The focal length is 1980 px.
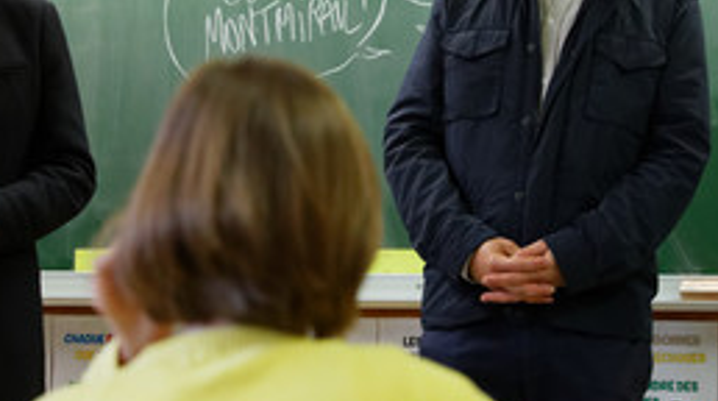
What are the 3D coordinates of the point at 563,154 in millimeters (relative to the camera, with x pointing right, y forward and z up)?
(364, 3527, 82)

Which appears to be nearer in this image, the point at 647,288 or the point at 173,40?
the point at 647,288

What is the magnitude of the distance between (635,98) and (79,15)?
1915mm

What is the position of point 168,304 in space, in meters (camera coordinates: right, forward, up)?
(-0.16, 1.68, -0.09)

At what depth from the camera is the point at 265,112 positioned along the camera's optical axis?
166 cm

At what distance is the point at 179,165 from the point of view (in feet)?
5.43

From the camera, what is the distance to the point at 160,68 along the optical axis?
4.99m

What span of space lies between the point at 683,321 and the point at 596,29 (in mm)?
1406

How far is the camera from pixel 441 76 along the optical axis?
371 centimetres

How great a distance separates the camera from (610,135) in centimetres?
353

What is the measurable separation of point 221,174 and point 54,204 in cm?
206

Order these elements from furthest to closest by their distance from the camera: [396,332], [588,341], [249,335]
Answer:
[396,332] → [588,341] → [249,335]

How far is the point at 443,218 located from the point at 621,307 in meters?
0.35

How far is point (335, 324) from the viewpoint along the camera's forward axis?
5.59 ft

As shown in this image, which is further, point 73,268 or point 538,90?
point 73,268

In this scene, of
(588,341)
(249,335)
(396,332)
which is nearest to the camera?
(249,335)

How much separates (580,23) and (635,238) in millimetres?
426

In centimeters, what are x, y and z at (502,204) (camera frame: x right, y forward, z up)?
(26, 353, -1)

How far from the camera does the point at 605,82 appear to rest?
3.54m

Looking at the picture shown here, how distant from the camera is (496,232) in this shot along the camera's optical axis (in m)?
3.51

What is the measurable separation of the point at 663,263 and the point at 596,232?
139cm

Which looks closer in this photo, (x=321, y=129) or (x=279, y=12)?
(x=321, y=129)

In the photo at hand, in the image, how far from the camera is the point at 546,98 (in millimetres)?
3549
